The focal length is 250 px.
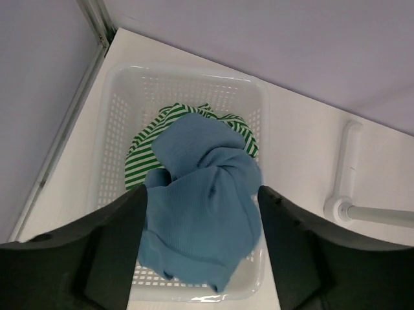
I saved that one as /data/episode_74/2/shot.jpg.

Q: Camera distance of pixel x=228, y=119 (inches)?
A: 16.8
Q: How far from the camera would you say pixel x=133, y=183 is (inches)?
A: 16.0
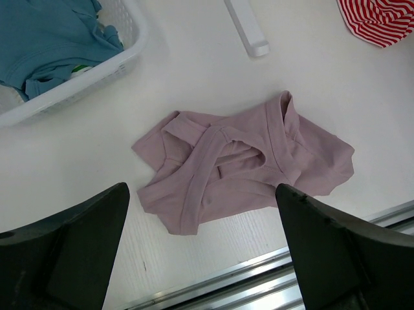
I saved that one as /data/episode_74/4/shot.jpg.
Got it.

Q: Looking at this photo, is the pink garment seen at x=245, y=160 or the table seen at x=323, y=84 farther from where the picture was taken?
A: table
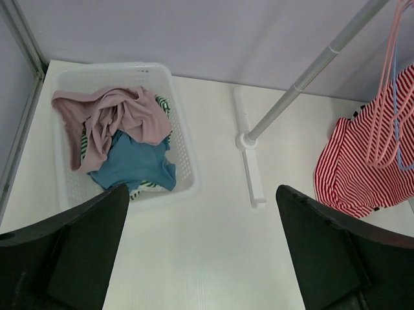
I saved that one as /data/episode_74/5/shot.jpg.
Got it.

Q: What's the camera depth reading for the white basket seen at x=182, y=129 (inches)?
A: 22.1
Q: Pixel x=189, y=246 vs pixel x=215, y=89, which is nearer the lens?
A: pixel x=189, y=246
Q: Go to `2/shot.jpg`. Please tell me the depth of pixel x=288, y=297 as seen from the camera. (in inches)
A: 3.7
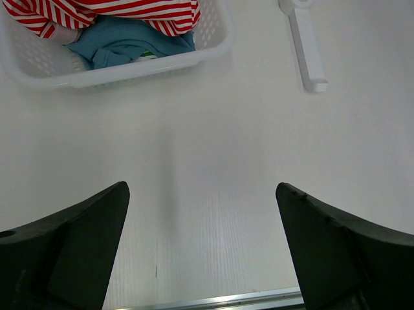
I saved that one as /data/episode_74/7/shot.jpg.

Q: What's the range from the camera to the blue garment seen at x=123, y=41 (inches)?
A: 13.0
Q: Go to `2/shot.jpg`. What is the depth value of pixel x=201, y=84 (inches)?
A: 16.7
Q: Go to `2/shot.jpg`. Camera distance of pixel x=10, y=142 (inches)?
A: 15.0
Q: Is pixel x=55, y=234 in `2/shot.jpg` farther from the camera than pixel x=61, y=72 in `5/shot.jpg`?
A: No
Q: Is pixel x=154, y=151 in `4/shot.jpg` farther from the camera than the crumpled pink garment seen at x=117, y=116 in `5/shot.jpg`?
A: No
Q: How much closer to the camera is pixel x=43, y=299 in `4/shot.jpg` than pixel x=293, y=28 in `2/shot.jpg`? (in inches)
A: 11.5
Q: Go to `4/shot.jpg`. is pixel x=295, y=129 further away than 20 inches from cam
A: No
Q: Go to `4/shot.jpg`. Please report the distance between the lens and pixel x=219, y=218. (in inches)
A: 15.1
